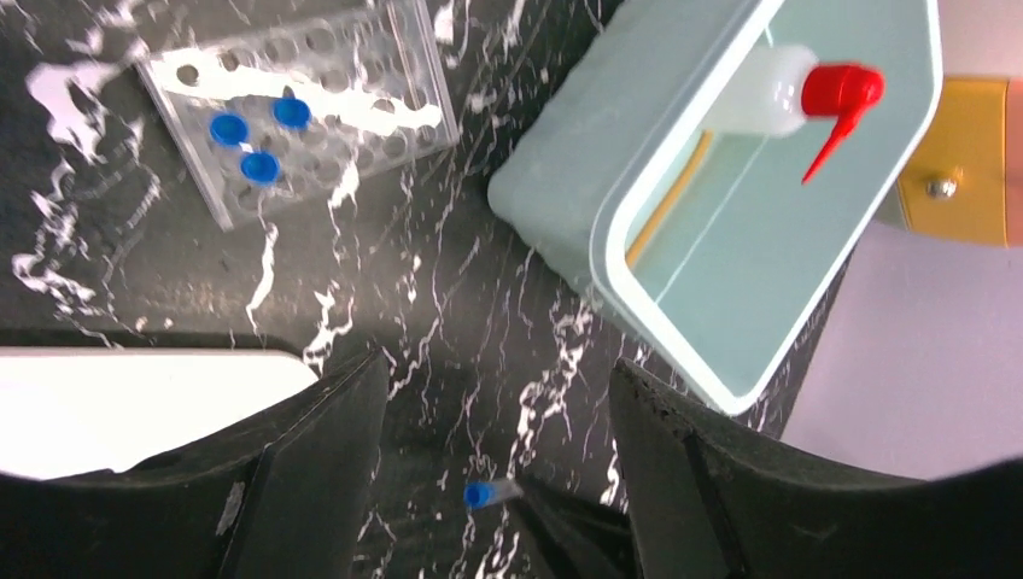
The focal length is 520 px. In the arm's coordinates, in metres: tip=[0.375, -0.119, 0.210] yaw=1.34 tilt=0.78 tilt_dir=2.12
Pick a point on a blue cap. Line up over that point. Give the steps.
Blue cap: pixel (261, 168)
Going straight down, the gripper lands at: (305, 228)
Error right in the picture ~ -0.034 m
Error up in the picture ~ 0.044 m
Picture right, in the arm's axes = (cos(yaw), sin(yaw)) = (cos(1.34), sin(1.34)) = (0.229, 0.973)
Picture up, in the arm's axes = (-sin(yaw), cos(yaw)) = (-0.973, 0.229)
Move = error right * picture right + error up * picture up = -0.034 * (0.229, 0.973) + 0.044 * (-0.973, 0.229) = (-0.051, -0.023) m
Goal = tip + move = (0.375, -0.119) + (-0.051, -0.023) = (0.324, -0.142) m
Length of the move = sqrt((-0.051)**2 + (-0.023)**2) = 0.056 m
Already lined up (within 0.02 m)? 0.056 >= 0.02, so no
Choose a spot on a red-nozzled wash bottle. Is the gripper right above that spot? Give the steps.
Red-nozzled wash bottle: pixel (787, 89)
Going straight down, the gripper lands at: (305, 228)
Error right in the picture ~ 0.279 m
Error up in the picture ~ 0.074 m
Picture right, in the arm's axes = (cos(yaw), sin(yaw)) = (cos(1.34), sin(1.34)) = (0.229, 0.973)
Picture up, in the arm's axes = (-sin(yaw), cos(yaw)) = (-0.973, 0.229)
Move = error right * picture right + error up * picture up = 0.279 * (0.229, 0.973) + 0.074 * (-0.973, 0.229) = (-0.008, 0.288) m
Goal = tip + move = (0.375, -0.119) + (-0.008, 0.288) = (0.367, 0.169) m
Length of the move = sqrt((-0.008)**2 + 0.288**2) = 0.288 m
Lined up (within 0.02 m)? 0.288 >= 0.02, so no
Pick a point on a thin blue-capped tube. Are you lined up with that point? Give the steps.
Thin blue-capped tube: pixel (484, 493)
Going straight down, the gripper lands at: (305, 228)
Error right in the picture ~ 0.068 m
Error up in the picture ~ -0.168 m
Picture right, in the arm's axes = (cos(yaw), sin(yaw)) = (cos(1.34), sin(1.34)) = (0.229, 0.973)
Picture up, in the arm's axes = (-sin(yaw), cos(yaw)) = (-0.973, 0.229)
Move = error right * picture right + error up * picture up = 0.068 * (0.229, 0.973) + (-0.168) * (-0.973, 0.229) = (0.179, 0.028) m
Goal = tip + move = (0.375, -0.119) + (0.179, 0.028) = (0.554, -0.091) m
Length of the move = sqrt(0.179**2 + 0.028**2) = 0.181 m
Lined up (within 0.02 m)? 0.181 >= 0.02, so no
